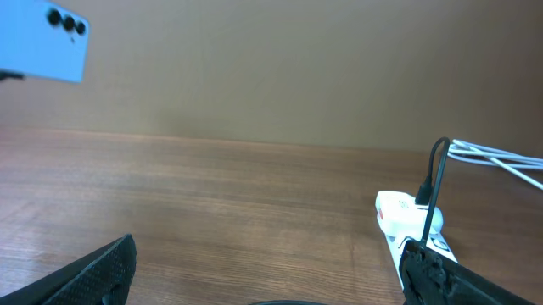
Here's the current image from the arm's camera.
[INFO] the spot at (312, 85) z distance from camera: 57.6 centimetres
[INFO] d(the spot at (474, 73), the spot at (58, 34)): 65.7 centimetres
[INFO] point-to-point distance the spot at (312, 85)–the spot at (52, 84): 61.4 centimetres
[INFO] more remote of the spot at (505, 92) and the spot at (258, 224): The spot at (505, 92)
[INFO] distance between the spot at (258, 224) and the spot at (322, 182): 15.7 centimetres
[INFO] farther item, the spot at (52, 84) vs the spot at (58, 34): The spot at (52, 84)
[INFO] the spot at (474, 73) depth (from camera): 52.7 centimetres
